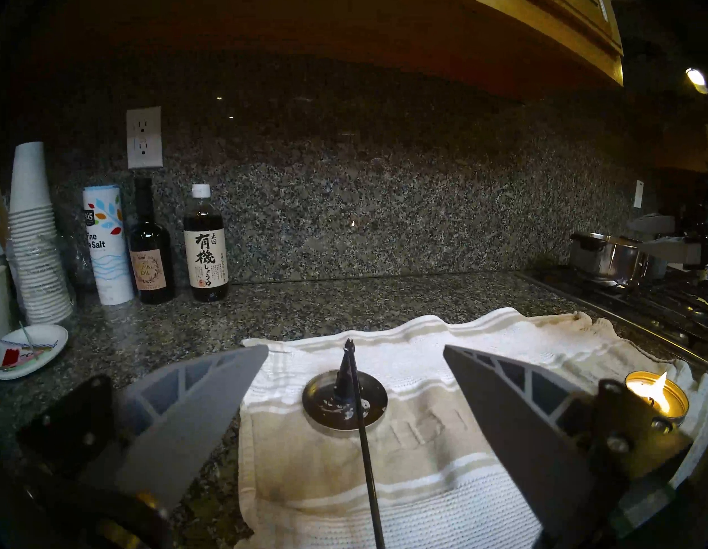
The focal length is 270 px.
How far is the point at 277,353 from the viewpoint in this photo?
32.0 centimetres

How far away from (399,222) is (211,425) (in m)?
0.588

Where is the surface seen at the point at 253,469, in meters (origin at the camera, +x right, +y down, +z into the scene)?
(-0.075, 0.145, 0.185)

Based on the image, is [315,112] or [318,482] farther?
[315,112]

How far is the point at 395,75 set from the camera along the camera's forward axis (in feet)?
1.701

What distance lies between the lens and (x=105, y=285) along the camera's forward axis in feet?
1.353

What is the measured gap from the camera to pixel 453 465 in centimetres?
18.6

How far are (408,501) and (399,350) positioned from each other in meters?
0.192

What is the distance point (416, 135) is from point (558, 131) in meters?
0.467

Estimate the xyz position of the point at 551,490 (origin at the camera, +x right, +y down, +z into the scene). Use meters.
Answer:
(0.047, 0.051, 0.051)

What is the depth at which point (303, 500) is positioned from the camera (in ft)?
0.539

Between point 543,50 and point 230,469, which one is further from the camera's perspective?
point 543,50

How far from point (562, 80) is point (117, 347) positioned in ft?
2.893

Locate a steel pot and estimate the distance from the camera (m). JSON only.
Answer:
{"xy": [603, 256], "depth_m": 0.540}

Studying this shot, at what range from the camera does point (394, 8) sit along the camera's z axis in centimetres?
31.1

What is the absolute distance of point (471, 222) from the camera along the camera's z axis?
67.2cm

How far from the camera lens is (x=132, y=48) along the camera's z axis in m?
0.340

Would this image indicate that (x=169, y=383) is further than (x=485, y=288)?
No
